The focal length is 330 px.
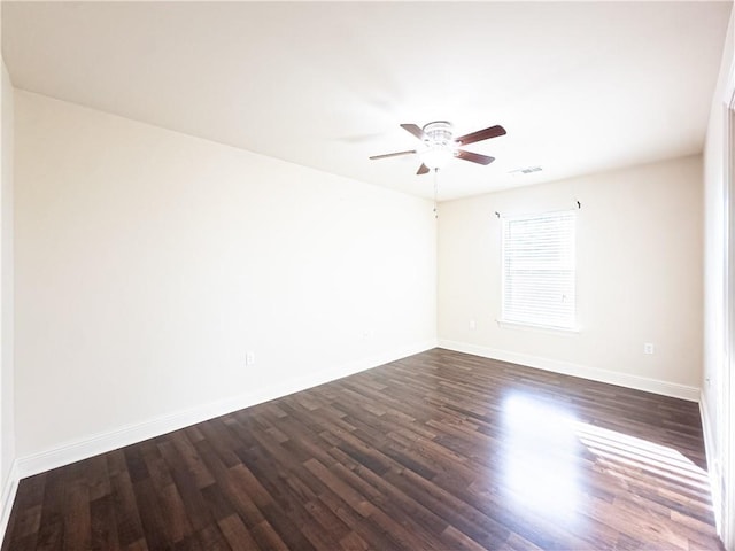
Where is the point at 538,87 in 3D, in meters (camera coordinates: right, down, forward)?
(1.09, -1.20, 2.08)

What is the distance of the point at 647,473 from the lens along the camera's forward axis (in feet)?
6.95

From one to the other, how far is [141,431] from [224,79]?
2.67 meters

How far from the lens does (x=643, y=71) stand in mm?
1911

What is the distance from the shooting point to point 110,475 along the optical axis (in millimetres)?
2150

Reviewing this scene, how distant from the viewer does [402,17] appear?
1.52m

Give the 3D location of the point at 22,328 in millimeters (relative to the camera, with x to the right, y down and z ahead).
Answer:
(-2255, 349, 2129)

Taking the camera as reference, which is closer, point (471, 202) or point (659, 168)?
point (659, 168)

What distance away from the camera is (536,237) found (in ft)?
14.6

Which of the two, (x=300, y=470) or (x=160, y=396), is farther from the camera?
(x=160, y=396)

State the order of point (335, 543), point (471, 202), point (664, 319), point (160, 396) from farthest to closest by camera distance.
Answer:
point (471, 202)
point (664, 319)
point (160, 396)
point (335, 543)

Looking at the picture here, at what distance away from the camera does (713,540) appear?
1.59m

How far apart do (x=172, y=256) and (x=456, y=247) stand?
13.2ft

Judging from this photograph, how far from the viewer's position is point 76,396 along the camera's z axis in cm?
232

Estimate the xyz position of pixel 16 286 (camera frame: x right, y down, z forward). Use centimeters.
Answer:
(-226, 7, 210)

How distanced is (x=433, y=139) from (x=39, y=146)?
8.92ft

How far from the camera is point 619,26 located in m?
1.57

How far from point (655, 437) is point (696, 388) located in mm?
1296

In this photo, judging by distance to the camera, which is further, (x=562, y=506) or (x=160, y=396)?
(x=160, y=396)

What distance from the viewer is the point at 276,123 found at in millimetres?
2615

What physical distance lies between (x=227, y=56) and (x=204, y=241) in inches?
63.5

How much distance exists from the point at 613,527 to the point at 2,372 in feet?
11.2

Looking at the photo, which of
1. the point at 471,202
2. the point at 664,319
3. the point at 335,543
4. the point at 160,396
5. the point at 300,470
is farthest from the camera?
the point at 471,202
